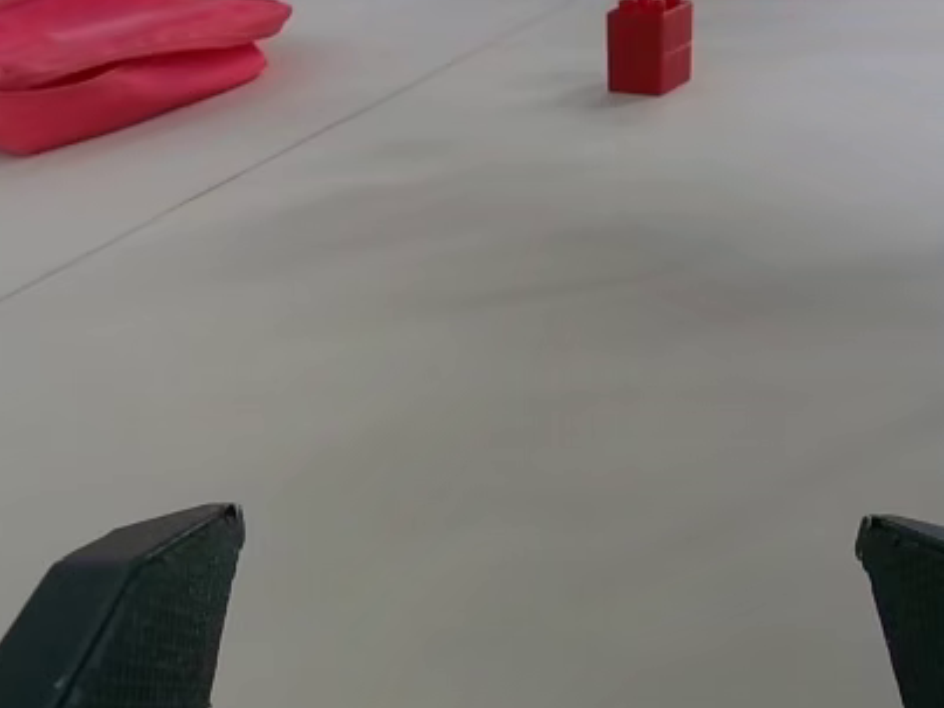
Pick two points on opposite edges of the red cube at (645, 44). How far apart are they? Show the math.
Real size ≈ 4.8 cm
Opposite edges: (606, 44), (692, 44)
Size in the image = 692 - 606 = 86 px
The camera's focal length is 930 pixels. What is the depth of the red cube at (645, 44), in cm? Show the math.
Depth = focal length × real size / size in the image = 930 × 4.8 / 86 = 51.9 cm
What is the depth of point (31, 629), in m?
0.068
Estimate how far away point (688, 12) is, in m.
0.500
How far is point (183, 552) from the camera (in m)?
0.085
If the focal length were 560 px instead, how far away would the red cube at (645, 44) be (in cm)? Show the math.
Depth = focal length × real size / size in the image = 560 × 4.8 / 86 = 31.3 cm
